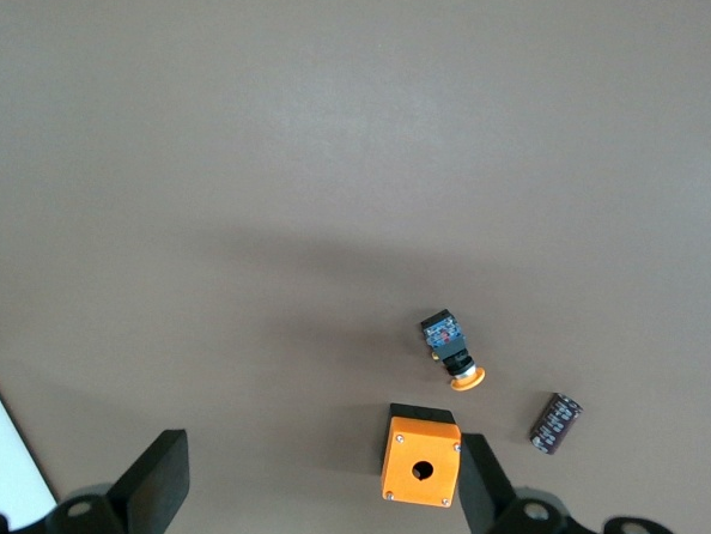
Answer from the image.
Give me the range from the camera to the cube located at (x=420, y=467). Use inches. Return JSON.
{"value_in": 18.8}
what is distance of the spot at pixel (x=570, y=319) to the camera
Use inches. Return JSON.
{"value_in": 19.5}
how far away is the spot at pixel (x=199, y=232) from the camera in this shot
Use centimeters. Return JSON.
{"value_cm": 48.3}
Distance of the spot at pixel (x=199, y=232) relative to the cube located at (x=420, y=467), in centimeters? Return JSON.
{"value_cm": 33.6}
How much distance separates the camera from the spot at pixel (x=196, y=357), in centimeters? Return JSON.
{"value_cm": 50.9}
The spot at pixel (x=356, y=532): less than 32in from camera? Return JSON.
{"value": true}
